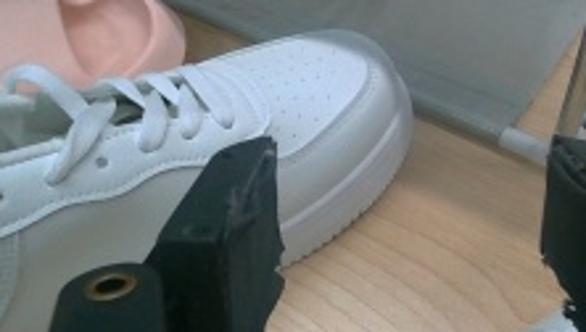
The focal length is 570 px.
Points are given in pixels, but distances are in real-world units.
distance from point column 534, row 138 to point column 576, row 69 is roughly 6 centimeters
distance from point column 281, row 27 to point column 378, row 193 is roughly 15 centimeters
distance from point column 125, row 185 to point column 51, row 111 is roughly 4 centimeters
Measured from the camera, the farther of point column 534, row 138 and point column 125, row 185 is point column 534, row 138.
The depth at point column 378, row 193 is 26 centimeters.
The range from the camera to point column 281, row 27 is 37 centimeters.
